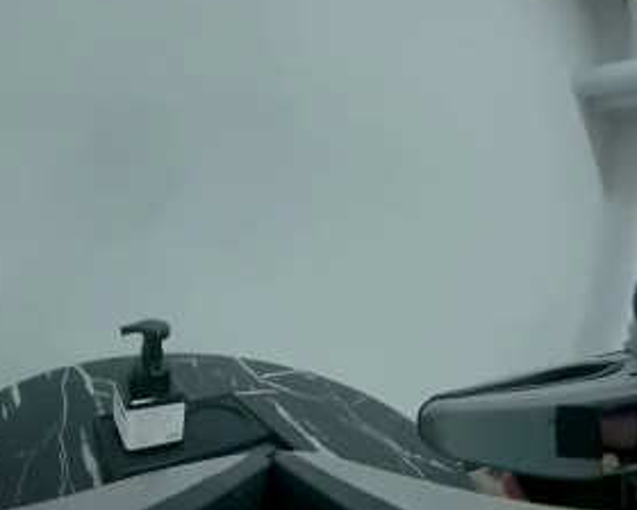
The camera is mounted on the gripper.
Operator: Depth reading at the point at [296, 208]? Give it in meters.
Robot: 0.949
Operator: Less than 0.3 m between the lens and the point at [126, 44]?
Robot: No.
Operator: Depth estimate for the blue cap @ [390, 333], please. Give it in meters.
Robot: Not in the image.
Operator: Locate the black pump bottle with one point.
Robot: [144, 379]
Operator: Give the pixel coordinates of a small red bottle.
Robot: No small red bottle visible.
